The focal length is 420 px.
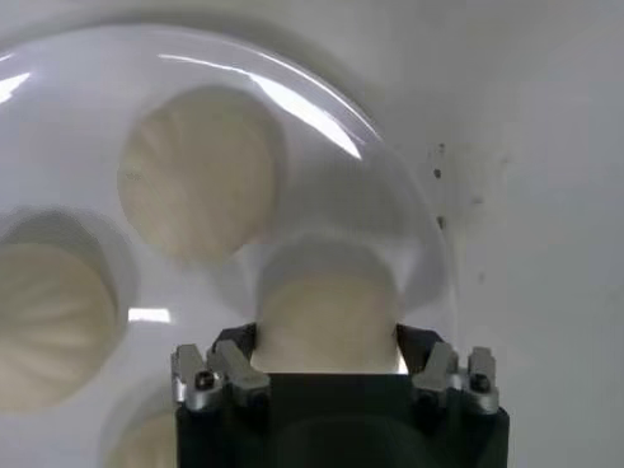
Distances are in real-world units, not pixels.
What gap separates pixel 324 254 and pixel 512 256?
0.121 m

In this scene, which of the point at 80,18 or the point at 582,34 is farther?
the point at 582,34

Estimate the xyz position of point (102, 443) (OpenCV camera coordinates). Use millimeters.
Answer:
(-114, 114, 223)

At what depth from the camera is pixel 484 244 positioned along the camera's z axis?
26.2 centimetres

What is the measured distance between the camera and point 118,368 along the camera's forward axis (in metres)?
0.225

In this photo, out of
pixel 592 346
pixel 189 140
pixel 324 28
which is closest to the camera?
pixel 189 140

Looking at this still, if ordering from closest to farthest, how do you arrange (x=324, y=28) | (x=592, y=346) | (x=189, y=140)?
(x=189, y=140)
(x=324, y=28)
(x=592, y=346)

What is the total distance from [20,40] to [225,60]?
108 millimetres

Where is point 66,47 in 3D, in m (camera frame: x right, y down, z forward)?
(-0.124, -0.094, 0.208)

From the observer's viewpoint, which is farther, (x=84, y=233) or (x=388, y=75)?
(x=388, y=75)

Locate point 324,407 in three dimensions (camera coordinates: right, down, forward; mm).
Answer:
(4, 62, 147)

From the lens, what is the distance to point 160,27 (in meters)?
0.217

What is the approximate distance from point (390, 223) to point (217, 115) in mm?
114

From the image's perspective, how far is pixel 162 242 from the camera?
8.49 inches

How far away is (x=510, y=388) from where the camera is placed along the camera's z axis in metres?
0.267

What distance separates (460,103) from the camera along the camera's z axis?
0.260 metres

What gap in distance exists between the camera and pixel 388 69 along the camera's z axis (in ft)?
0.825

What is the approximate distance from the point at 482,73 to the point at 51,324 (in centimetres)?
28.4

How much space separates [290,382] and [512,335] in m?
0.173

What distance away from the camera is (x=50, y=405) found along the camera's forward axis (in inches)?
8.17

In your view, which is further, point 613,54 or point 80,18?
point 613,54

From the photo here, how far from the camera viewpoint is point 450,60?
25.8cm
